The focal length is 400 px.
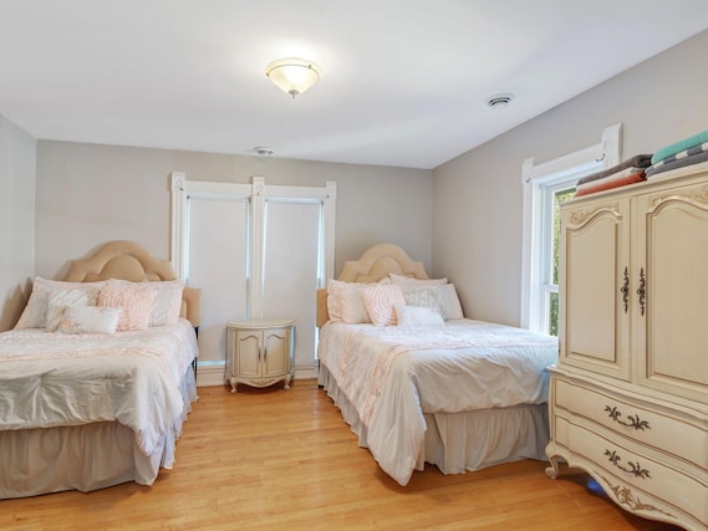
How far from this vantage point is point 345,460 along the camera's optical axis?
2.46 meters

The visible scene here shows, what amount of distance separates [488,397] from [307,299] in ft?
8.02

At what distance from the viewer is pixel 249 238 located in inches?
165

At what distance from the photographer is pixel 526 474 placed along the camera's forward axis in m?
2.30

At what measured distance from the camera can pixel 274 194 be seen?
4.19 meters

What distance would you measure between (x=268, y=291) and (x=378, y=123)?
2.06m

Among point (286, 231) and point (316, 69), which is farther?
point (286, 231)

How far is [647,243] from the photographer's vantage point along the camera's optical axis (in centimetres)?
174

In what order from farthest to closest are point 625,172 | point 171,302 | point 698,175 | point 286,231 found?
point 286,231
point 171,302
point 625,172
point 698,175

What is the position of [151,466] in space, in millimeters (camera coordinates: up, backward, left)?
(-1072, -2117, 1078)

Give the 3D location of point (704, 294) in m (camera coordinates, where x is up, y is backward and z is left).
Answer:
(-0.11, -1.52, -1.32)

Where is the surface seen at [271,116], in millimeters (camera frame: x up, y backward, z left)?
(1146, -3069, 631)

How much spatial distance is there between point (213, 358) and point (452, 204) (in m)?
2.96

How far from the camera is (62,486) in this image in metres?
2.08

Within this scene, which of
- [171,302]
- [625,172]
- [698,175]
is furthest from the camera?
[171,302]

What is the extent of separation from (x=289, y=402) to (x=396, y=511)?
178cm

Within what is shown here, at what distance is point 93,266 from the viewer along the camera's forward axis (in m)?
3.66

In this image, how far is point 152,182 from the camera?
154 inches

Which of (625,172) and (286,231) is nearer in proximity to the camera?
(625,172)

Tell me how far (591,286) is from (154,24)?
2502 millimetres

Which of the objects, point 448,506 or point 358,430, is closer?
point 448,506

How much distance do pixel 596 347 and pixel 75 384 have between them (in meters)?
2.60

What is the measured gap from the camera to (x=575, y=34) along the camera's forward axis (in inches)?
78.3
